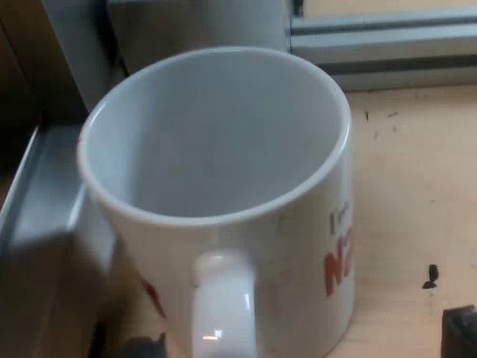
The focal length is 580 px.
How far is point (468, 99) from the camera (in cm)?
32.3
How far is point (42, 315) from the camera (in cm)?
19.0
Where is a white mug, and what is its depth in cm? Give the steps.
Pixel: (214, 157)
Edge pixels: (174, 57), (321, 357)
Apparent size = √((321 − 174)² + (357 − 57)²) = 334 px
True size ≈ 12.1 cm
Depth = focal length × true size ÷ apparent size = 580 × 12.1 ÷ 334 = 21.0 cm
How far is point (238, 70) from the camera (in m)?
0.202
